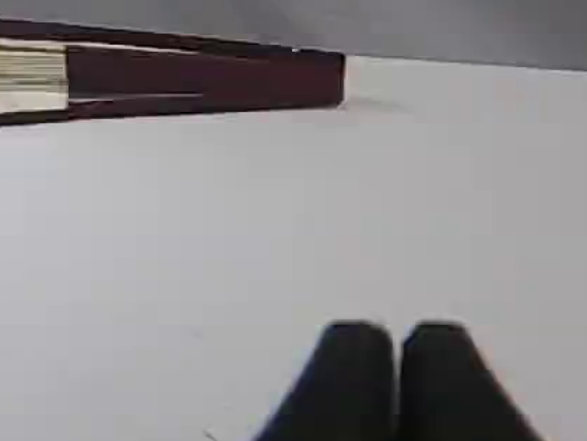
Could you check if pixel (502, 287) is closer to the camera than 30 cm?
no
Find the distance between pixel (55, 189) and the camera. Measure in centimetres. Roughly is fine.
Pixel (55, 189) sits about 55 cm away.
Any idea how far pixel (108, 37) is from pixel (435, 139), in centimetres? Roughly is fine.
18 cm or so.
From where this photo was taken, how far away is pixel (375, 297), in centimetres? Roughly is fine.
About 48 cm.
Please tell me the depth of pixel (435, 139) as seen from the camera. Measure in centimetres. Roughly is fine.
Maybe 60 cm.
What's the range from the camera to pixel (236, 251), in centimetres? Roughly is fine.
It's roughly 51 cm from the lens.
